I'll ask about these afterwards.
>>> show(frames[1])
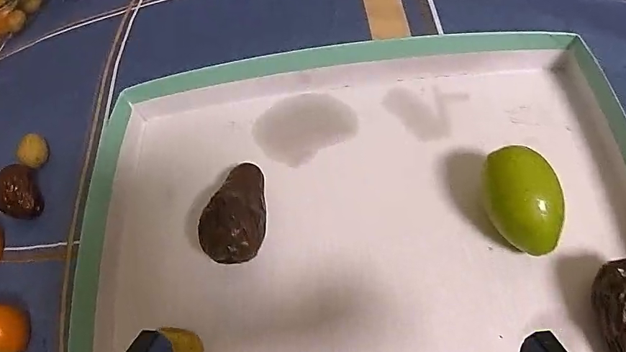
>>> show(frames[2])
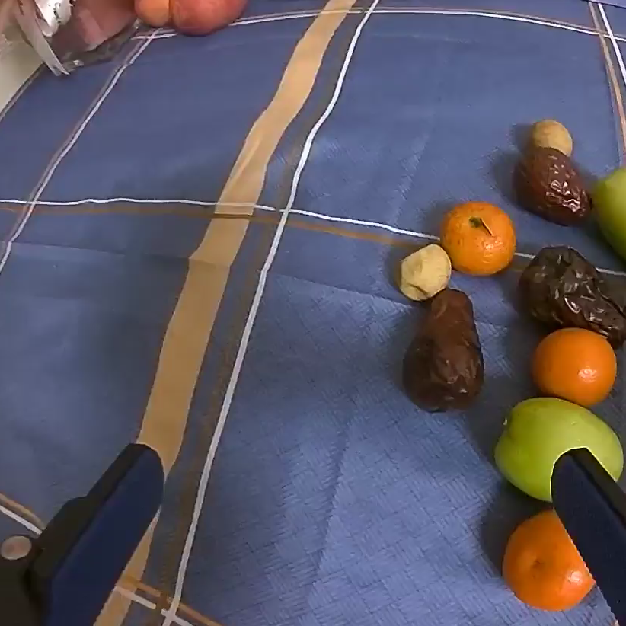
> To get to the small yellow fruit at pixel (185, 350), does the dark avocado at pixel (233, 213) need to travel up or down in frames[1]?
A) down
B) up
A)
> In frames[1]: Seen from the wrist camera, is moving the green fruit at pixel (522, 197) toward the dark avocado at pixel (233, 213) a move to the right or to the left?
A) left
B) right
A)
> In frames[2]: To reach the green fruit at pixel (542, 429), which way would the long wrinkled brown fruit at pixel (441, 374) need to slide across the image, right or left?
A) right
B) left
A)
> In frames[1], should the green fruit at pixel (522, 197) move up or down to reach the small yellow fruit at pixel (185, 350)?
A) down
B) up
A)
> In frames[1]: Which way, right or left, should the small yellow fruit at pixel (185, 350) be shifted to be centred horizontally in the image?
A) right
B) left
A)
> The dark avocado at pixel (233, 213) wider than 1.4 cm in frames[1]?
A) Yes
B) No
A)
